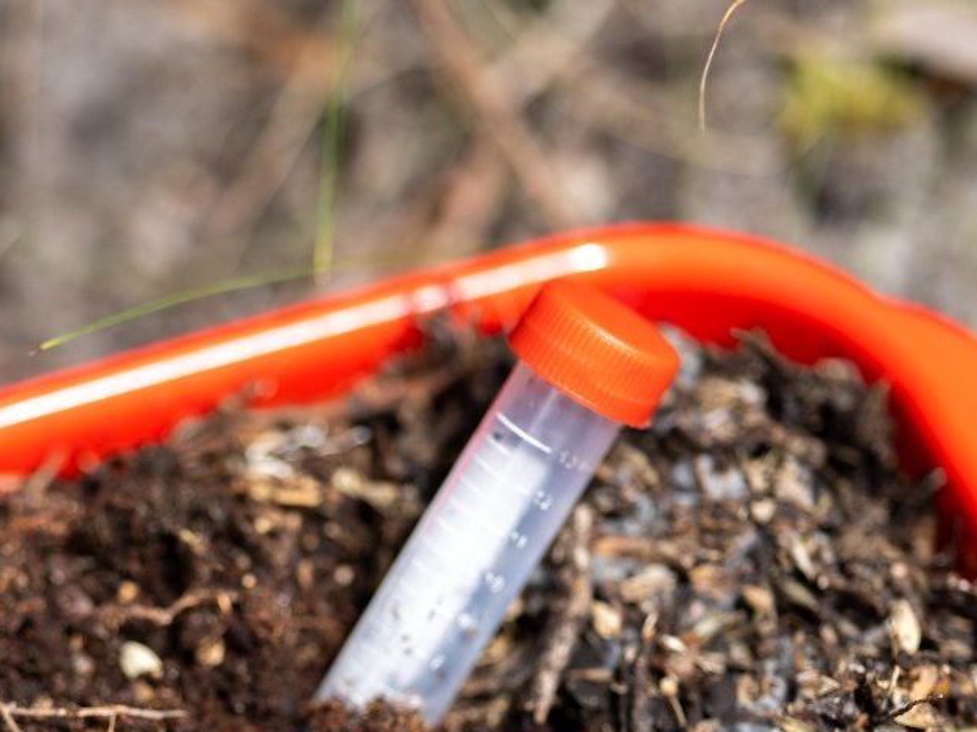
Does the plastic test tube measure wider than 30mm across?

No

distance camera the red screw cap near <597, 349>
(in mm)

About 303mm

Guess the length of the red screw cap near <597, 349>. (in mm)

About 18mm

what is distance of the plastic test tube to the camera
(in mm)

About 315mm

